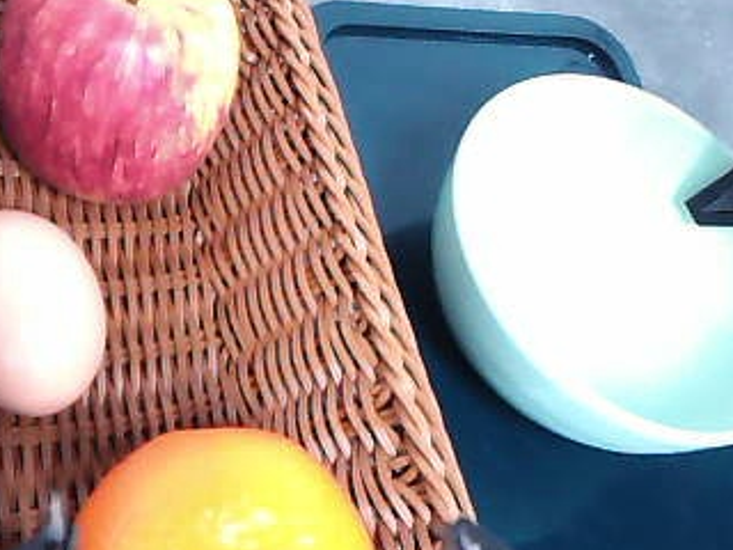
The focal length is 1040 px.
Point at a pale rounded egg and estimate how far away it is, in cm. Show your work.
Location: (19, 299)
Endpoints: (20, 211), (20, 413)
Apparent size = 413 − 211 = 202 px
Actual size ≈ 5.6 cm
Distance from the camera = focal length × actual size / apparent size = 1040 × 5.6 / 202 = 28.8 cm
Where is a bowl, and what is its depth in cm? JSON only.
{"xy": [640, 328], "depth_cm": 39.3}
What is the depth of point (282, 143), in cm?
32.4
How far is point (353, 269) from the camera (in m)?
0.297
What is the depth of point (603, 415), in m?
0.311
